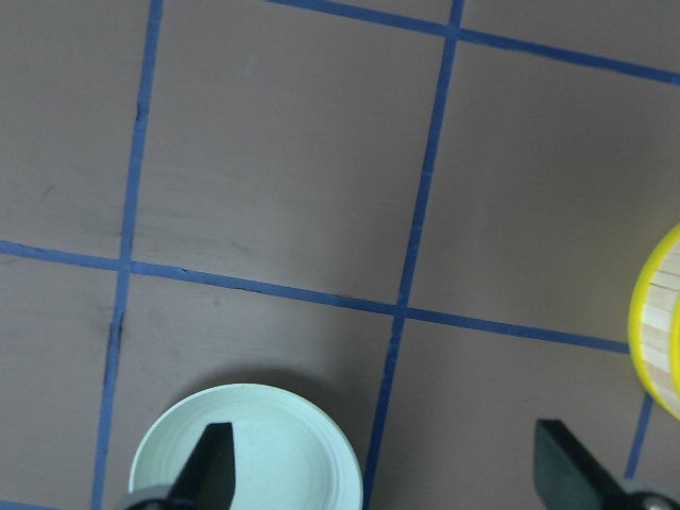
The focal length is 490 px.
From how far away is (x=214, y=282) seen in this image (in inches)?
16.68

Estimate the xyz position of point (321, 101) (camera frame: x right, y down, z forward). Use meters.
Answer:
(-0.019, -0.128, 0.411)

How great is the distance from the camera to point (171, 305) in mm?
424

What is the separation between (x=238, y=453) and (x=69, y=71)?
1.162 feet

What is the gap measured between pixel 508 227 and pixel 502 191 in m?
0.032

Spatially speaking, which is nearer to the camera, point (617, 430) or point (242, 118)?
point (242, 118)

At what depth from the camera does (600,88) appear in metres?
0.420

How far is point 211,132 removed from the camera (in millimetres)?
410

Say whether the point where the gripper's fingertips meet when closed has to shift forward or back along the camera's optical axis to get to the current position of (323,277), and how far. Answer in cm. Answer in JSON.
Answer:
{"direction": "forward", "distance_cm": 26.8}

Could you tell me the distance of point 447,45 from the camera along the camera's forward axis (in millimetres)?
411

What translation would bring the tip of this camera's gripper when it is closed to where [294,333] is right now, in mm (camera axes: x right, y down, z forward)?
(-56, 11, 272)

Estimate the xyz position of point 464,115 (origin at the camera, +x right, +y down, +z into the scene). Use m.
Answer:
(0.102, -0.118, 0.418)

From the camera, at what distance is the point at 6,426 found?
0.430m

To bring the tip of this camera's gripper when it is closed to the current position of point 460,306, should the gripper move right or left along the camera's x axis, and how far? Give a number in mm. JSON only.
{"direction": "right", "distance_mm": 91}

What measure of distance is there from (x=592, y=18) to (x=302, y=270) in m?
0.326

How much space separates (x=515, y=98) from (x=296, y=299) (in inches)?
10.02

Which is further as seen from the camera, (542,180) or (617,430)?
(617,430)

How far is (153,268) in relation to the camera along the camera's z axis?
42.0cm

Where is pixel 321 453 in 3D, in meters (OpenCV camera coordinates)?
(-0.021, 0.176, 0.435)

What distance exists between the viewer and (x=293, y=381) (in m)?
0.439

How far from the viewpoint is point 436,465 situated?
0.453m

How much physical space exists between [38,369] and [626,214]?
20.94 inches

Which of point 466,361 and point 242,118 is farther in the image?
point 466,361

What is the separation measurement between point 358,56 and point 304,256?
173 millimetres

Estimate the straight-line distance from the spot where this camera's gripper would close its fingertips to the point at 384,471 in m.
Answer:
0.325
